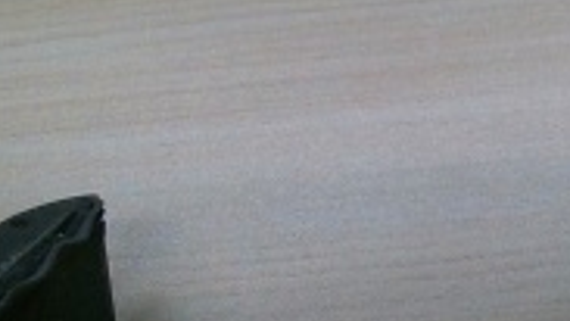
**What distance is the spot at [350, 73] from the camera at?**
12.1 centimeters

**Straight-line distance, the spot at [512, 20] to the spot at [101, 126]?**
7.7 centimeters

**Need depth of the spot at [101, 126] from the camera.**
12.0 centimeters

